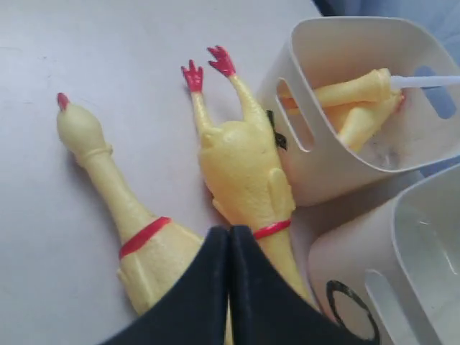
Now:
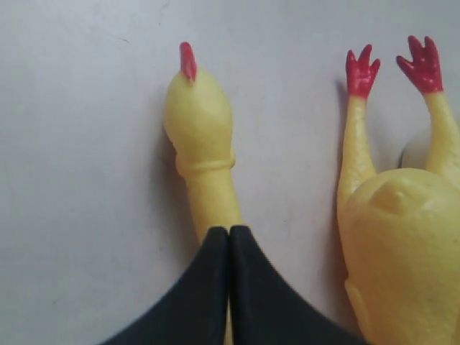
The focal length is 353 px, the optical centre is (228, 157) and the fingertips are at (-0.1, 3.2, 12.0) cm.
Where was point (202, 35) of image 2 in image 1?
[78, 86]
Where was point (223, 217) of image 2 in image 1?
[108, 178]
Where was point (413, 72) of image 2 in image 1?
[218, 67]
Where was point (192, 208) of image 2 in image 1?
[91, 180]
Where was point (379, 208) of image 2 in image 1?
[204, 148]
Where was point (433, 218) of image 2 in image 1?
[228, 142]
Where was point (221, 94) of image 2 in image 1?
[85, 113]
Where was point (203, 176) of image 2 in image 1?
[90, 159]
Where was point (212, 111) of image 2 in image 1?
[81, 122]
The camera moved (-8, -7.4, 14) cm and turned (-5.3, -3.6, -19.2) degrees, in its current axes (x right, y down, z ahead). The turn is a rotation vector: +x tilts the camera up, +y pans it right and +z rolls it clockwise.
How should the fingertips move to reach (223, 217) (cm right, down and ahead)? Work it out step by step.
Match in image 1: (108, 178)
Lens distortion: small
Without the rotation = (108, 178) rotated by (5.3, 3.6, 19.2) degrees = (137, 109)
Shift in y = 109 - 217 = -108 px
Pixels from centre = 109 - 157 = -48 px
Depth = (focal length * move down - pixels from centre * move ahead) / shift = (353 * (-7.4) - (-48) * 14) / (-108) = (-2612.2 - (-672)) / (-108) = -1940.2 / (-108) = 18.0 cm
Right of the camera = (x - centre x) * depth / focal length = (223 - 228) * 18.0 / 353 = -0.3 cm
Down from the camera = (y - centre y) * depth / focal length = (217 - 157) * 18.0 / 353 = 3.1 cm
From the fingertips = (right, down, depth) - fingertips = (-0.3, 3.1, 18.0) - (-0.1, 3.2, 12.0) = (-0.2, -0.1, 6.0) cm
Between the fingers? no
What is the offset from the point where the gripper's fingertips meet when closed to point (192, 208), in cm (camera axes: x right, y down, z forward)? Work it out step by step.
Match in image 1: (91, 180)
Lens distortion: small
Without the rotation = (91, 180) rotated by (5.3, 3.6, 19.2) degrees = (121, 106)
Shift in y = 106 - 208 = -102 px
Pixels from centre = 106 - 157 = -51 px
Depth = (focal length * move down - pixels from centre * move ahead) / shift = (353 * (-7.4) - (-51) * 14) / (-102) = (-2612.2 - (-714)) / (-102) = -1898.2 / (-102) = 18.6 cm
Right of the camera = (x - centre x) * depth / focal length = (192 - 228) * 18.6 / 353 = -1.9 cm
Down from the camera = (y - centre y) * depth / focal length = (208 - 157) * 18.6 / 353 = 2.7 cm
From the fingertips = (right, down, depth) - fingertips = (-1.9, 2.7, 18.6) - (-0.1, 3.2, 12.0) = (-1.8, -0.5, 6.6) cm
Between the fingers? no
